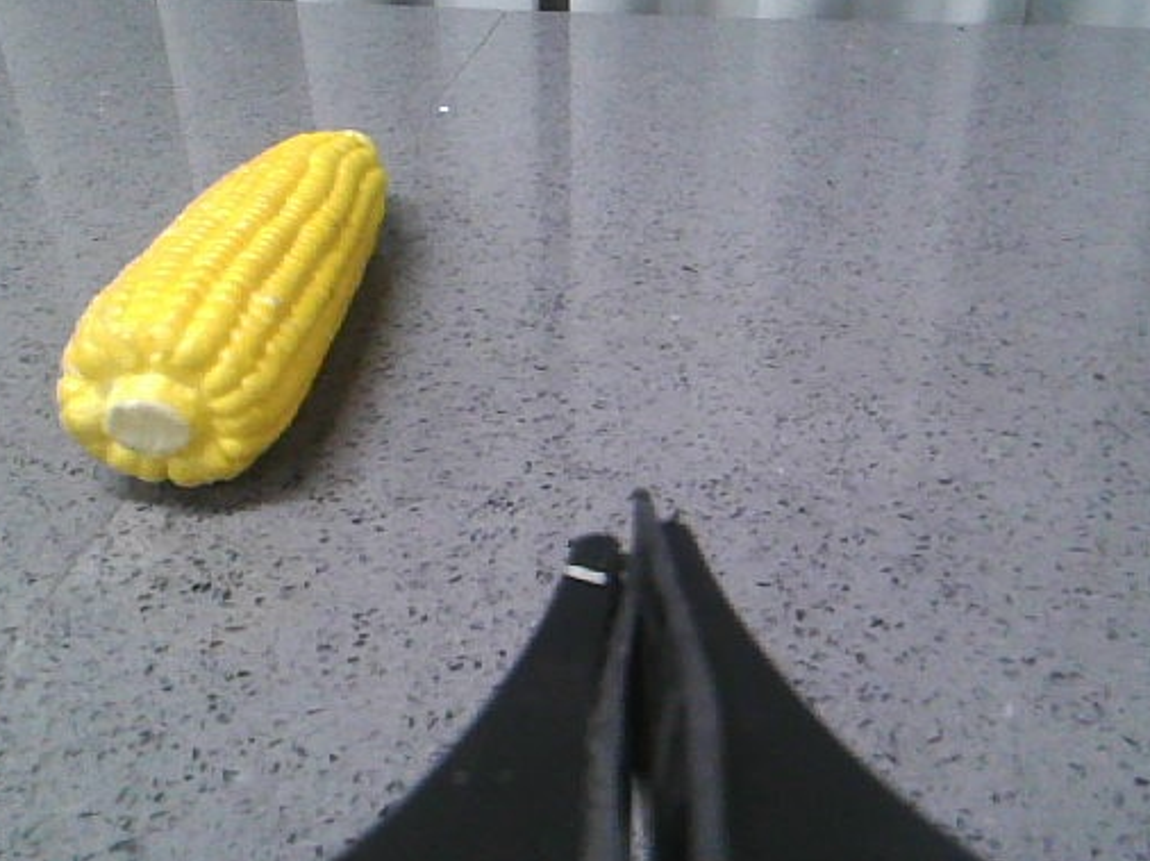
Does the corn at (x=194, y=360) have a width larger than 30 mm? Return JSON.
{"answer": true}

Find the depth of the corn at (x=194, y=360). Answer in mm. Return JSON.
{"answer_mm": 234}

